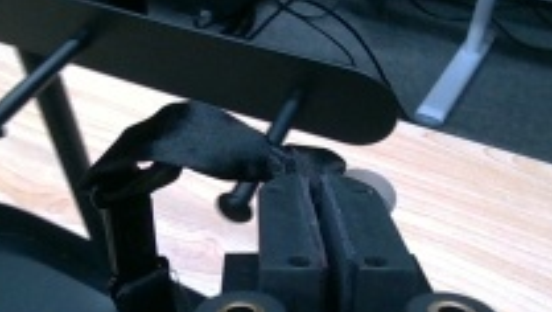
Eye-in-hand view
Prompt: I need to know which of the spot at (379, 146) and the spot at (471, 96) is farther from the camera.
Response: The spot at (471, 96).

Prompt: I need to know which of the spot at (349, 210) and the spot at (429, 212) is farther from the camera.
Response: The spot at (429, 212).

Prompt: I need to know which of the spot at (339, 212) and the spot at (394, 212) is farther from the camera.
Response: The spot at (394, 212).

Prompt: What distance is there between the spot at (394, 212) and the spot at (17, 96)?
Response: 25.9 centimetres.

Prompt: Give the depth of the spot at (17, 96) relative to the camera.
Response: 14.7 centimetres.

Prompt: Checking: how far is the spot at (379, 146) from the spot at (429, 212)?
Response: 6.7 centimetres.

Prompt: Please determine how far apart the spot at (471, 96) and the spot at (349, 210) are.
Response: 150.2 centimetres.

